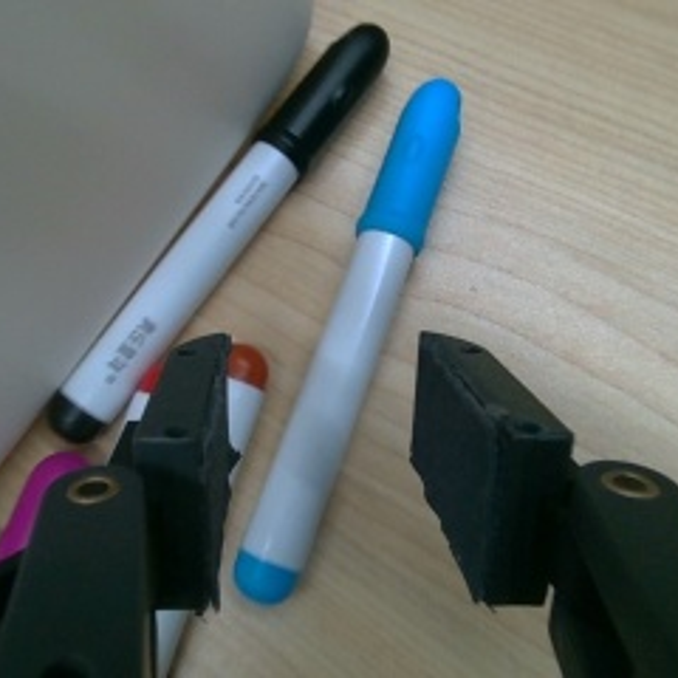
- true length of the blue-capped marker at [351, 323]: 0.131 metres
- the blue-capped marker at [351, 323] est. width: 0.013 metres
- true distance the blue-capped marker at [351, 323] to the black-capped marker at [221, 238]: 0.039 metres
